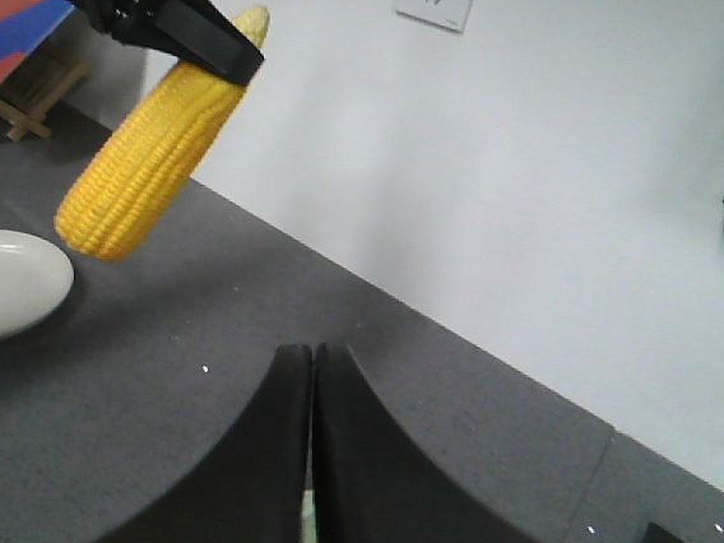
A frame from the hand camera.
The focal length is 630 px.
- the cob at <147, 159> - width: 2 inches
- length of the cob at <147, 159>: 5 inches
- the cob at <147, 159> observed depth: 14 inches
